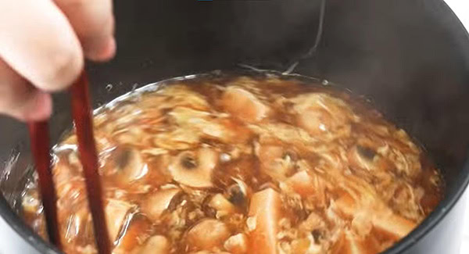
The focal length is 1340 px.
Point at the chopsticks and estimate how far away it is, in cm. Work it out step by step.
Pixel: (45, 177)
Opposite edges: (36, 123), (59, 248)
Size in pixels = sqrt((59 - 36)^2 + (248 - 123)^2) = 127 px
Physical size ≈ 5.8 cm
Distance = focal length * physical size / size in pixels = 1340 * 5.8 / 127 = 61.2 cm
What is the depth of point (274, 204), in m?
0.790
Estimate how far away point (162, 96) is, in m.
0.906
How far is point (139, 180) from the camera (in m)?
0.821
